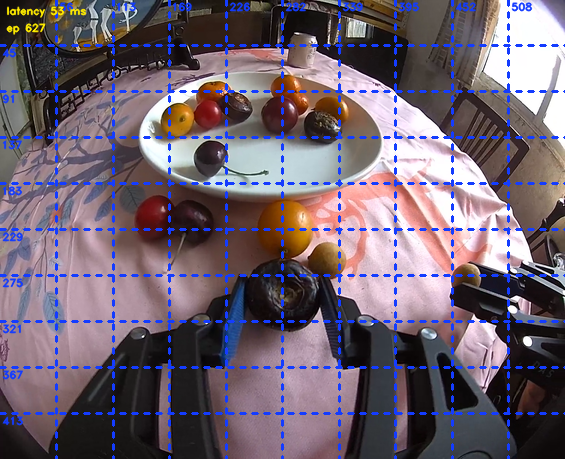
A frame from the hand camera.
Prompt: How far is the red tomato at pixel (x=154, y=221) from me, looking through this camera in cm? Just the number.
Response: 12.8

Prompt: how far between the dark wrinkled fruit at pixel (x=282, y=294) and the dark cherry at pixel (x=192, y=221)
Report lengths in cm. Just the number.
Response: 7.2

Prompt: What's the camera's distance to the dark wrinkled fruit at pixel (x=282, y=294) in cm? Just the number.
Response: 10.7

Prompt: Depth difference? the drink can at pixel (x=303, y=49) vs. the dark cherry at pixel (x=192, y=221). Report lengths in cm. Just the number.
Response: 24.8

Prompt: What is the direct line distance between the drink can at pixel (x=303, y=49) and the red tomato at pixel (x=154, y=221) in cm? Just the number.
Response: 48.8

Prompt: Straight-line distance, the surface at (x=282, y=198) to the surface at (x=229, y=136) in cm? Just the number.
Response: 11.6

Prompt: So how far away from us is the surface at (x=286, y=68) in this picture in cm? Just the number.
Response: 38.7

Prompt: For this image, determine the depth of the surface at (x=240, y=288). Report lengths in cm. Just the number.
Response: 10.5

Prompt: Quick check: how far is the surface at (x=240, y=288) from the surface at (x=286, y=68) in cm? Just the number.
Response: 46.8

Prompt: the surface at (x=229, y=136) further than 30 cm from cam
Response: No

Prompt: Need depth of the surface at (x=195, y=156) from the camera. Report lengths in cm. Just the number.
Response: 15.5

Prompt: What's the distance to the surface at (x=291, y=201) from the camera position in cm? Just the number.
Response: 13.5

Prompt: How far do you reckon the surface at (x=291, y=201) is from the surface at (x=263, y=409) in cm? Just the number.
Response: 12.7

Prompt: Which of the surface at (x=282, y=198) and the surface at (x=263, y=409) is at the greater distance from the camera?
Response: surface at (x=282, y=198)

